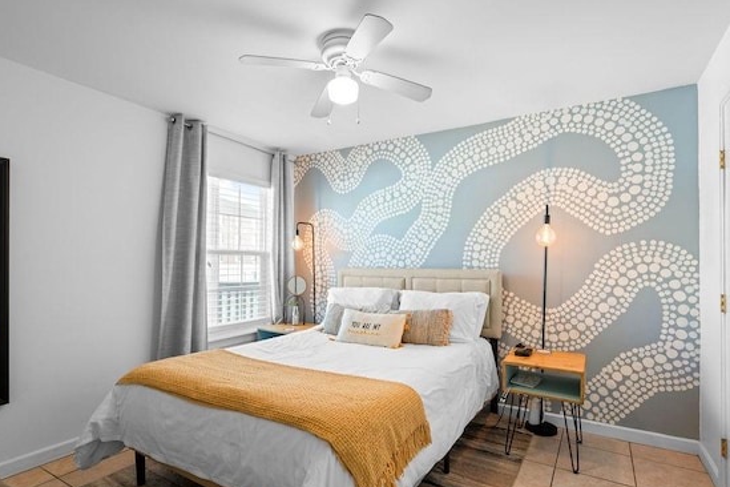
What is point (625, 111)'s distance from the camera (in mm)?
2984

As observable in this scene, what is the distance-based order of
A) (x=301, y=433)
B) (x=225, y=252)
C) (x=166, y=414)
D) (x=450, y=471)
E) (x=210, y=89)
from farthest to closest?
(x=225, y=252)
(x=210, y=89)
(x=450, y=471)
(x=166, y=414)
(x=301, y=433)

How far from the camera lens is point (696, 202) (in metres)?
2.73

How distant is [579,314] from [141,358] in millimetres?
3540

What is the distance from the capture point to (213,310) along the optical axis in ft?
12.9

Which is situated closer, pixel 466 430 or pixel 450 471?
pixel 450 471

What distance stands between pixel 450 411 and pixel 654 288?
1.83 metres

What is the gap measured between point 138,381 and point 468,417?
6.55ft

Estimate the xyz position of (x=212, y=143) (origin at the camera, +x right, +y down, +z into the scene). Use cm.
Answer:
(-148, -97, 389)

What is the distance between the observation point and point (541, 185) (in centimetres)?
328

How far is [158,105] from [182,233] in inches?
41.1

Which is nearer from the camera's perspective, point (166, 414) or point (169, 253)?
point (166, 414)

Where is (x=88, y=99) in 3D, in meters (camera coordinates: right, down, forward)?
(-2.00, -1.04, 2.92)

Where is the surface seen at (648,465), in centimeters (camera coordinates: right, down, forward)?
(184, 144, 250)

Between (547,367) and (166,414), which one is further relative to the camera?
(547,367)

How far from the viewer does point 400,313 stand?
3.14 metres

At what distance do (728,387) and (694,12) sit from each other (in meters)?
1.95

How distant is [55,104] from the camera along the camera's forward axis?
2.75m

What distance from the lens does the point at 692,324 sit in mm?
2706

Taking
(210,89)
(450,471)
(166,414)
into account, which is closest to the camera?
(166,414)

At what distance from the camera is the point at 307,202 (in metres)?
4.67

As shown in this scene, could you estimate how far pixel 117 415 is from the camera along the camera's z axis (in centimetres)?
221

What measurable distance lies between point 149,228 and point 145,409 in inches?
67.6
